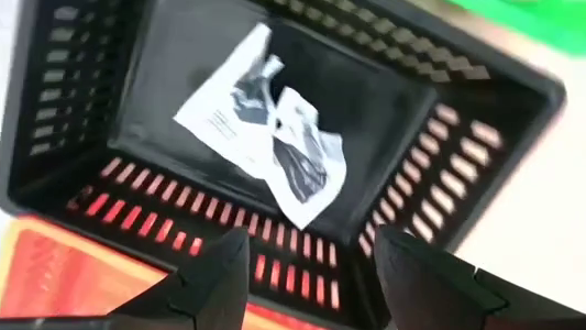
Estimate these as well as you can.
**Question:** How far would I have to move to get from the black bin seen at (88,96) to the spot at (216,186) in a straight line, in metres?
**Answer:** My estimate is 0.067 metres.

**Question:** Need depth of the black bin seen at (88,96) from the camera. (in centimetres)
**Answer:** 13.3 centimetres, roughly.

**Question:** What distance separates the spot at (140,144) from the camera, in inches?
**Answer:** 6.4 inches.

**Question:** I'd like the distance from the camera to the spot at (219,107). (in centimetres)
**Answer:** Approximately 14.6 centimetres.

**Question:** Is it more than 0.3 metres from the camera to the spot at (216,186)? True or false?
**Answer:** False.

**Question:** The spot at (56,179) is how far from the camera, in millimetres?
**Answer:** 131 millimetres.

